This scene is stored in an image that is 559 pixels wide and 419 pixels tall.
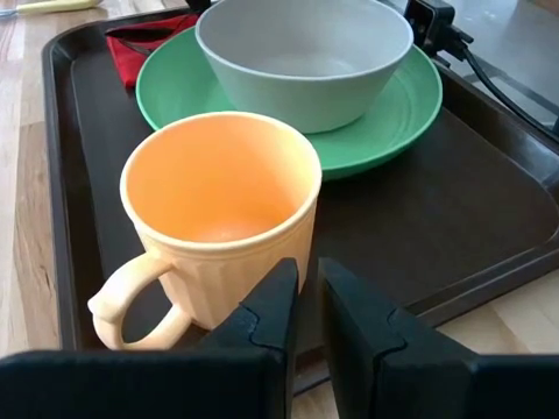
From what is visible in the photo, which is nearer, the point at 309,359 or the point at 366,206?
the point at 309,359

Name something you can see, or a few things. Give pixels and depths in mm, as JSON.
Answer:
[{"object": "mug", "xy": [223, 221], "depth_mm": 234}]

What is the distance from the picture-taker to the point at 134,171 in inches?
6.66

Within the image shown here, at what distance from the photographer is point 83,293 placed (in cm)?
21.3

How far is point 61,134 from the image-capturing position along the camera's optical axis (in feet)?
1.016

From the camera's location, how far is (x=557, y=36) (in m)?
2.478

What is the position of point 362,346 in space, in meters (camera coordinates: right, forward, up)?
(0.015, 0.069, -0.025)

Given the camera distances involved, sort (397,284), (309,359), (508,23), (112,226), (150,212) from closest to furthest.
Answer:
(150,212), (309,359), (397,284), (112,226), (508,23)

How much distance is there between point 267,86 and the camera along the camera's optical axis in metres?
0.258

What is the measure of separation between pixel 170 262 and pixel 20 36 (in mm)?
483

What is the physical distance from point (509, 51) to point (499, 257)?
2.681 metres

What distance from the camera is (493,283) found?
0.692 feet

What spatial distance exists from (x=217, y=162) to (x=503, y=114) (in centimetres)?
25.4

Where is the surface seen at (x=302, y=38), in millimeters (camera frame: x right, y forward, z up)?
(23, 380, 172)

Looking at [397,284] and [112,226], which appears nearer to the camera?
[397,284]

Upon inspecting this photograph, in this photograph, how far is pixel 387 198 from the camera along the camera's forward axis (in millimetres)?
281

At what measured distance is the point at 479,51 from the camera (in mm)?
2354

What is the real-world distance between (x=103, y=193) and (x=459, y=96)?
31.9cm
